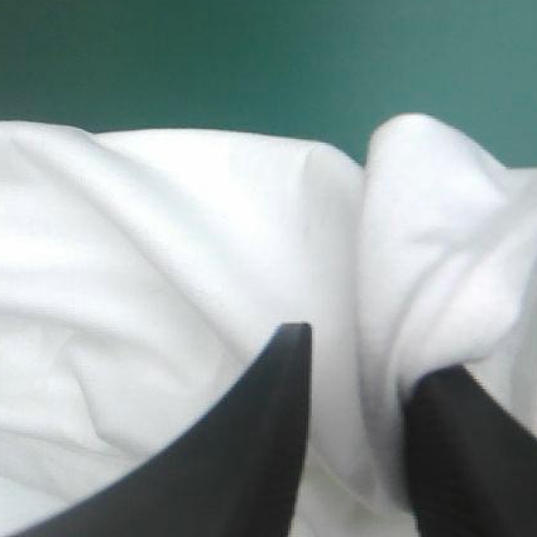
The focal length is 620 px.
Query: Distance of the cloth @ (126,265) from the gripper fingertips?
(a) 21.7 cm
(b) 10.1 cm
Result: (b)
